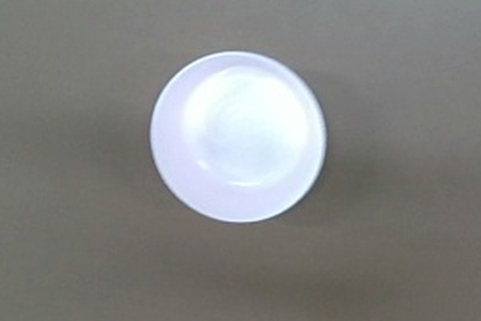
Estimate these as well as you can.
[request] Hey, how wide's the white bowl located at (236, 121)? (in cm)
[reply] approx. 12 centimetres
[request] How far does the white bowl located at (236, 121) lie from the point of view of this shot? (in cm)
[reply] approx. 51 centimetres
